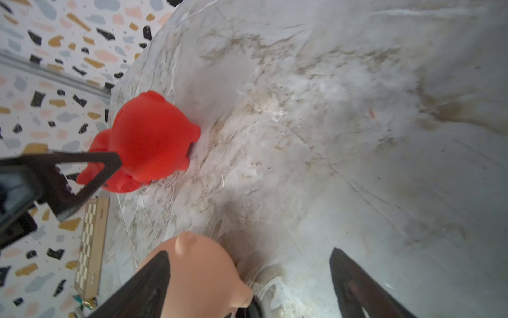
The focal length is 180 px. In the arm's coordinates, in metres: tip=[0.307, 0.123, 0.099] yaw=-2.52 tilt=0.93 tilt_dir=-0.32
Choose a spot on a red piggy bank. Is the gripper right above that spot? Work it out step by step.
Red piggy bank: pixel (151, 137)
Spot straight below the gripper: (311, 237)
Gap right in the image ≈ -0.167 m
Gap up in the image ≈ 0.103 m
Image right, in the arm's axes = (cos(yaw), sin(yaw)) = (cos(-2.52), sin(-2.52)) = (-0.813, -0.582)
Image up, in the arm's axes = (-sin(yaw), cos(yaw)) = (0.582, -0.813)
Move = gap right × image right + gap up × image up = -0.167 × (-0.813, -0.582) + 0.103 × (0.582, -0.813) = (0.196, 0.013) m
Target = tip + move = (0.307, 0.123) + (0.196, 0.013) = (0.503, 0.136) m
Distance to move = √(0.196² + 0.013²) = 0.196 m
Lined up (within 0.02 m)? 0.196 ≥ 0.02, so no
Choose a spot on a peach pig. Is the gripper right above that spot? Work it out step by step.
Peach pig: pixel (200, 275)
Spot straight below the gripper: (311, 237)
Gap right in the image ≈ -0.073 m
Gap up in the image ≈ -0.028 m
Image right, in the arm's axes = (cos(yaw), sin(yaw)) = (cos(-2.52), sin(-2.52)) = (-0.813, -0.582)
Image up, in the arm's axes = (-sin(yaw), cos(yaw)) = (0.582, -0.813)
Move = gap right × image right + gap up × image up = -0.073 × (-0.813, -0.582) + (-0.028) × (0.582, -0.813) = (0.043, 0.065) m
Target = tip + move = (0.307, 0.123) + (0.043, 0.065) = (0.350, 0.188) m
Distance to move = √(0.043² + 0.065²) = 0.078 m
Lined up (within 0.02 m)? 0.078 ≥ 0.02, so no
